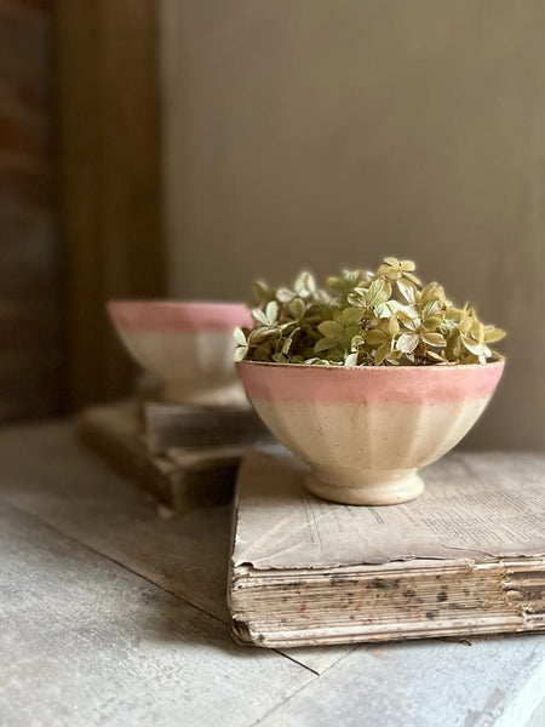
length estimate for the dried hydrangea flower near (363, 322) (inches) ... 5.6
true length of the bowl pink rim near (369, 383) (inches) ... 5.1
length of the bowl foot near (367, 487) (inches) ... 2.5
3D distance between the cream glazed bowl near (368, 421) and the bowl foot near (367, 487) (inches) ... 2.0
